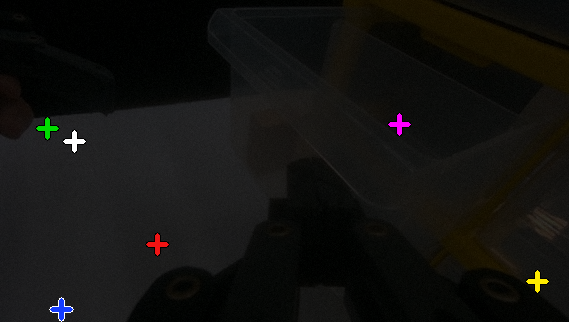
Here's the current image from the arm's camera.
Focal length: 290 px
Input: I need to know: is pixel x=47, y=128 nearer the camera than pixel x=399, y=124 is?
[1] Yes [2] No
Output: [2] No
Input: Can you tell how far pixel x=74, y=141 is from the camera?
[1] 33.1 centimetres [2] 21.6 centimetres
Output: [1] 33.1 centimetres
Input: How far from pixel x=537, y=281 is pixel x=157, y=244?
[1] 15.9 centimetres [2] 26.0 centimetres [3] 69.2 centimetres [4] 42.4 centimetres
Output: [2] 26.0 centimetres
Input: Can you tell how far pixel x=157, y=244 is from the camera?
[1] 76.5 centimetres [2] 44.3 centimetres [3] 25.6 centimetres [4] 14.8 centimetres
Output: [3] 25.6 centimetres
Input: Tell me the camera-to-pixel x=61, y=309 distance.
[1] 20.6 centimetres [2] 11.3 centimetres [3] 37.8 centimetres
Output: [1] 20.6 centimetres
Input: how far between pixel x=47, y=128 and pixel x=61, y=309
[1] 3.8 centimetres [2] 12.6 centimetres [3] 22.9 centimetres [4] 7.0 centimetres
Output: [3] 22.9 centimetres
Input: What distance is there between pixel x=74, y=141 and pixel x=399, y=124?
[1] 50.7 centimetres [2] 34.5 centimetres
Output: [2] 34.5 centimetres
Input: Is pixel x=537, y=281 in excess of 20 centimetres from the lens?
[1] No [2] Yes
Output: [1] No
